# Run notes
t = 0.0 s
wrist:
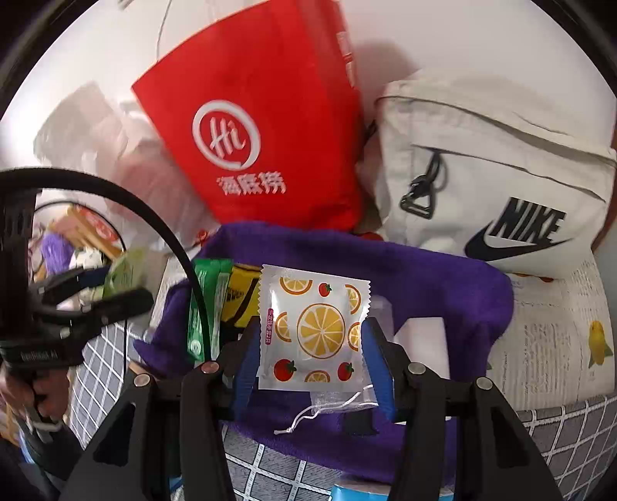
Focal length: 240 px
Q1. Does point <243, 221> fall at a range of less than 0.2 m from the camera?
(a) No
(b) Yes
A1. a

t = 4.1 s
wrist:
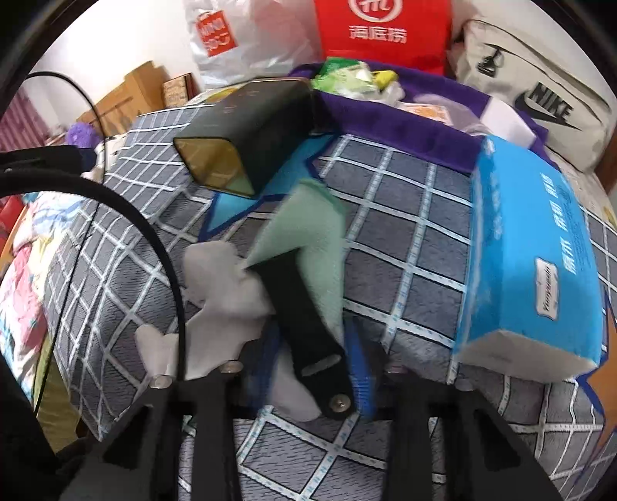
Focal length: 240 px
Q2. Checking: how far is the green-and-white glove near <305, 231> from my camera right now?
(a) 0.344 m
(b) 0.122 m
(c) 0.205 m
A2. b

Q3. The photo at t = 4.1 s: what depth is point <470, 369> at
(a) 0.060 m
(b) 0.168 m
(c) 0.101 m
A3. c

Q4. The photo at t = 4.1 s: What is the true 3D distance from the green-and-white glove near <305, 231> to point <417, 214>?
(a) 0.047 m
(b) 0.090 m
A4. b

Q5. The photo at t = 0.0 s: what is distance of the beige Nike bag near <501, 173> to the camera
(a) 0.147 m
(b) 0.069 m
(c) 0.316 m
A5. a

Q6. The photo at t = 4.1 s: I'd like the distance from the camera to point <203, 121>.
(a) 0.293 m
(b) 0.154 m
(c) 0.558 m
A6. b

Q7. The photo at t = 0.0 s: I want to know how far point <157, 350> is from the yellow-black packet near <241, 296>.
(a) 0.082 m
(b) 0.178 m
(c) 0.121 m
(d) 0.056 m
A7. c

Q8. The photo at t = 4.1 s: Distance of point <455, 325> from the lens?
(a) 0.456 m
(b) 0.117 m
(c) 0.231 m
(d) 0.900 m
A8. b

